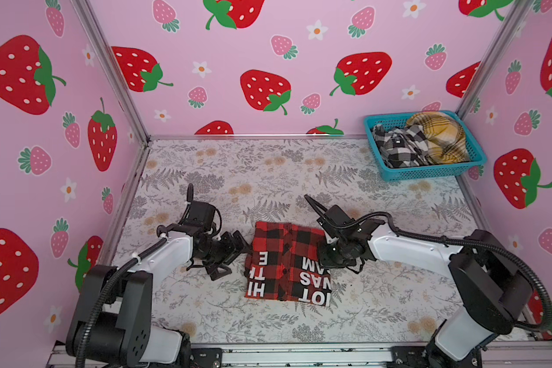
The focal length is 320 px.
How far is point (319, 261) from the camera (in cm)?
79.9
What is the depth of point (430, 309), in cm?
83.8
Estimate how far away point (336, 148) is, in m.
1.206
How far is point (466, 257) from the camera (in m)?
0.499
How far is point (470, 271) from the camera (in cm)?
46.1
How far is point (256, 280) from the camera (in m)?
0.847
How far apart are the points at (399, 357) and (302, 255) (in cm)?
32.9
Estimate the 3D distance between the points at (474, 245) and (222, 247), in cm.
54.6
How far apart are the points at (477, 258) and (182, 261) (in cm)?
51.9
